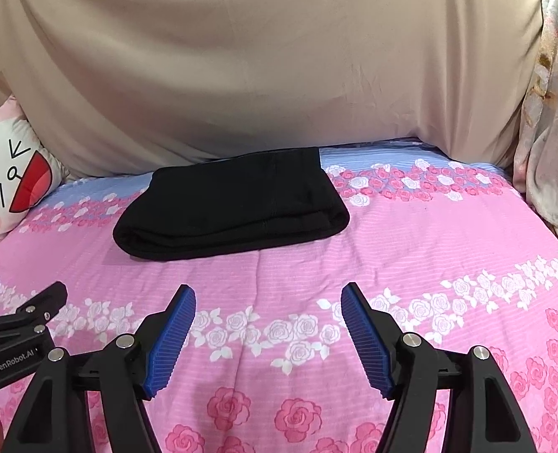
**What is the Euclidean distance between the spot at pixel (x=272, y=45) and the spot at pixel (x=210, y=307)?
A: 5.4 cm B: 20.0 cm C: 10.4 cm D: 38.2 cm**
D

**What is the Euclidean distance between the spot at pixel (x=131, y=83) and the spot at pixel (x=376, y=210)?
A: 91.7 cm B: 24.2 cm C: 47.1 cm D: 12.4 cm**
C

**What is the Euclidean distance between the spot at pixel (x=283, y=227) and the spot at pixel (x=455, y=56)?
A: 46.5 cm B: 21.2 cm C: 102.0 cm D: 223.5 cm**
A

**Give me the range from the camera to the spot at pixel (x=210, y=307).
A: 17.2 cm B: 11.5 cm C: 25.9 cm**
C

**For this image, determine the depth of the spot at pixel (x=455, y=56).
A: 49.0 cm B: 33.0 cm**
B

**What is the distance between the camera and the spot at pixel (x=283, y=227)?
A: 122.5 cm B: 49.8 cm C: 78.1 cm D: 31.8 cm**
D

